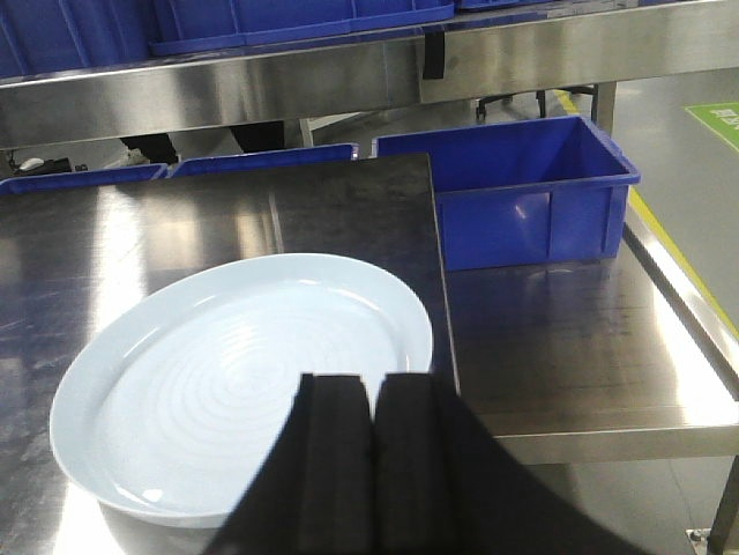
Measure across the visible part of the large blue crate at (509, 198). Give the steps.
True size ≈ 30.4 cm
Endpoints: (503, 123), (515, 264)
Size in the image = √((515 − 503)² + (264 − 123)²) = 142 px
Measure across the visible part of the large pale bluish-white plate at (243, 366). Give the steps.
True size ≈ 18.0 cm
Endpoints: (81, 486), (377, 267)
Size in the image = √((377 − 81)² + (486 − 267)²) = 368 px
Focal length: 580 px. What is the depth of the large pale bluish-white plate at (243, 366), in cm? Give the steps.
Depth = focal length × true size ÷ size in the image = 580 × 18.0 ÷ 368 = 28.4 cm
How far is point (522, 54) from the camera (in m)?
0.494
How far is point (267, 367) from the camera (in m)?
0.306
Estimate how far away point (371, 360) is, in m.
0.296
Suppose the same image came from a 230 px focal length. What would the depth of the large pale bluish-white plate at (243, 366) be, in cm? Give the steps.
Depth = focal length × true size ÷ size in the image = 230 × 18.0 ÷ 368 = 11.2 cm
